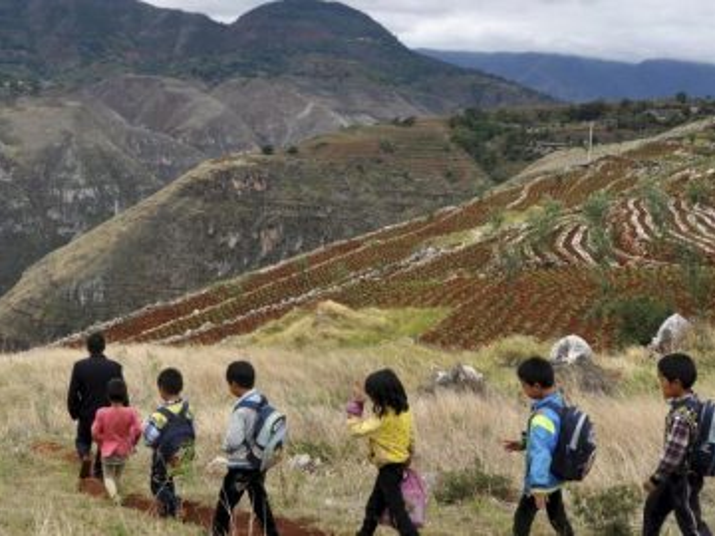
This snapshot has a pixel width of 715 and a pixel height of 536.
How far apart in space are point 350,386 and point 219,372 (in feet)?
7.81

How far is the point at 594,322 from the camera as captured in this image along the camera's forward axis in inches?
1091

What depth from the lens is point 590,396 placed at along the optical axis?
14.1 metres

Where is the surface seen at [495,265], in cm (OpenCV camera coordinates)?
(657, -14, 4442)

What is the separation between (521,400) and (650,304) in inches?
551

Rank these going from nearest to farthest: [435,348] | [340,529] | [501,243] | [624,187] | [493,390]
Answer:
[340,529], [493,390], [435,348], [501,243], [624,187]

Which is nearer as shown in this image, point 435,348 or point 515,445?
point 515,445

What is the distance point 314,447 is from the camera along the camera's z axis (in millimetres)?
10502

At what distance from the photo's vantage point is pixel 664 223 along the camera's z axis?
49.3 m

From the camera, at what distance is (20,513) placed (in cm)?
750

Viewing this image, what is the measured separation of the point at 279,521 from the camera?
25.1 feet

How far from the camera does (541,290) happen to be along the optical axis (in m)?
34.4

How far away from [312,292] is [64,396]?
33379 mm

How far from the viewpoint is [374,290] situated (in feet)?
136

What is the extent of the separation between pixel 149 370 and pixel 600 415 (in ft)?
28.6

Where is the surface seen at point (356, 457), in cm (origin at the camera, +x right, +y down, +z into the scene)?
(-1, 211, 1034)

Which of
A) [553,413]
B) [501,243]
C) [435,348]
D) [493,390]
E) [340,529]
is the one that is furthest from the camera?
[501,243]

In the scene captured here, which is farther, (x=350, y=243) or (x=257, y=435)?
(x=350, y=243)

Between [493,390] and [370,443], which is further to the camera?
[493,390]

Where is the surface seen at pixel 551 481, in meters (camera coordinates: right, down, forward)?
(1.27, 1.40, 6.13)

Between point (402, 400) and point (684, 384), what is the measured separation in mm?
1849

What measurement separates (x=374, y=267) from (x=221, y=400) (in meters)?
38.7

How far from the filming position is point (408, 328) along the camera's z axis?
99.3ft
